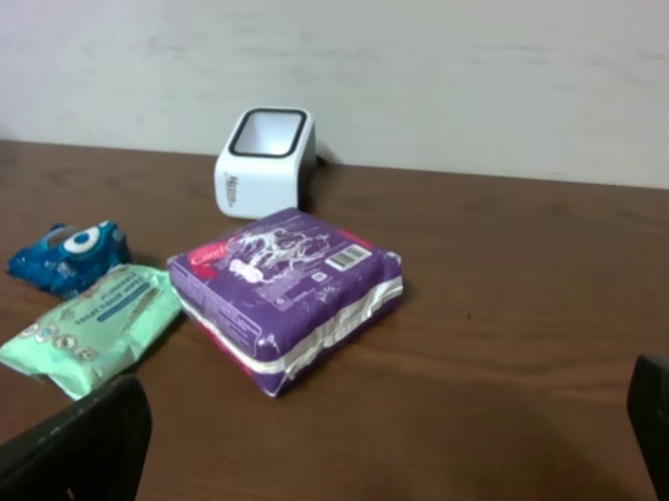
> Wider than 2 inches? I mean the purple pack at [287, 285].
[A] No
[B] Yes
[B] Yes
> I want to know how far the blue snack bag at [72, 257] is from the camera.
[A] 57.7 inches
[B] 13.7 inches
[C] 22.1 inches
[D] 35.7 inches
[B] 13.7 inches
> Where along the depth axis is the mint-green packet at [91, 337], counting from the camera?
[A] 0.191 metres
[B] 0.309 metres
[B] 0.309 metres
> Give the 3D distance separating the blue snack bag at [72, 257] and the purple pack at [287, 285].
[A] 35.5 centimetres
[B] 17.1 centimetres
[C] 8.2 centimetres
[B] 17.1 centimetres
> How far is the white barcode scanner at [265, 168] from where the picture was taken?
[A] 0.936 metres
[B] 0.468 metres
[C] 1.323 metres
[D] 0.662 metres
[B] 0.468 metres
